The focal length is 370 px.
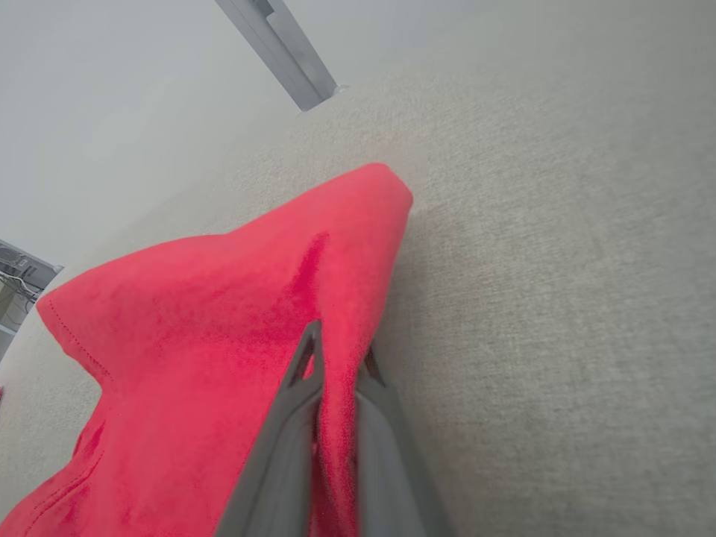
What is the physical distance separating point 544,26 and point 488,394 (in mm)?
188

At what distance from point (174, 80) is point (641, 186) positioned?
651 mm

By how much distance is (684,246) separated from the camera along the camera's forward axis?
108 mm

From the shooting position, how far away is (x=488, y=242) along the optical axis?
14.2 cm

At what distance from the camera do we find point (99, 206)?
2.671ft

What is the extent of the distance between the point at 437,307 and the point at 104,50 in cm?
67.0

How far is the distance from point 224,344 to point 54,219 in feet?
3.324

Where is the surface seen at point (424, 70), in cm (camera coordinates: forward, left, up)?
(23.7, -4.0, 12.1)

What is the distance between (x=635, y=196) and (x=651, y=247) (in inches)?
0.78

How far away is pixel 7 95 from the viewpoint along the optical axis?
59.5 cm

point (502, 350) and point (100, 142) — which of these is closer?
point (502, 350)

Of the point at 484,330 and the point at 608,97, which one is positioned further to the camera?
the point at 608,97

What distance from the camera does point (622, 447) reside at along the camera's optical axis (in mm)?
90

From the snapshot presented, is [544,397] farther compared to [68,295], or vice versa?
[68,295]

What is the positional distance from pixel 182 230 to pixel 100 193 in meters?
0.649

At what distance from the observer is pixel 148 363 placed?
16.0 centimetres

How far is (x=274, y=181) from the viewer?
261 millimetres

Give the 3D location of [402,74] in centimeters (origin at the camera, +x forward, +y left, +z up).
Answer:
(25.1, -2.8, 12.6)

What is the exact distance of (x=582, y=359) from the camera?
10.5cm

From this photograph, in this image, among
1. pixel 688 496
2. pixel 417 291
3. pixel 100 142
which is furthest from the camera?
pixel 100 142

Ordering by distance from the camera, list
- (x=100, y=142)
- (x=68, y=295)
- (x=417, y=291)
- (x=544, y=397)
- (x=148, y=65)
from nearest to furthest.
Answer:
(x=544, y=397)
(x=417, y=291)
(x=68, y=295)
(x=148, y=65)
(x=100, y=142)

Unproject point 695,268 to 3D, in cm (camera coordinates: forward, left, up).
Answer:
(10.3, -9.1, 0.0)

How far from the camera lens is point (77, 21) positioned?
0.506 meters
